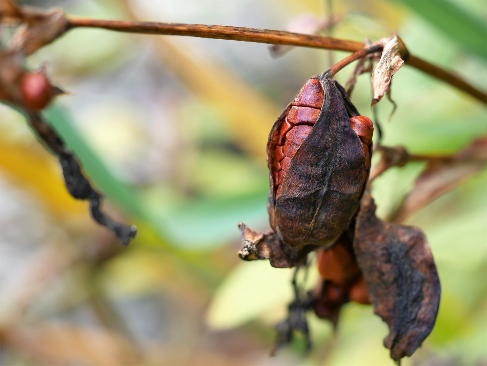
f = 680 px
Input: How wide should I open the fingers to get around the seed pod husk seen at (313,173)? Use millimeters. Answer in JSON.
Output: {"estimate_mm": 15}
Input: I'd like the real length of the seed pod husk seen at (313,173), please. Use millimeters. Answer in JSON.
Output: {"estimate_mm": 29}
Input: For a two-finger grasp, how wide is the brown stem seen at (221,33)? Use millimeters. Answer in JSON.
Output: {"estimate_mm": 2}
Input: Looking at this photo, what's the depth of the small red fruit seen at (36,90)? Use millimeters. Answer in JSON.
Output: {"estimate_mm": 134}
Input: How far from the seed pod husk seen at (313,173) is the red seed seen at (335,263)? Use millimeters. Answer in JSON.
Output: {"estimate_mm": 27}
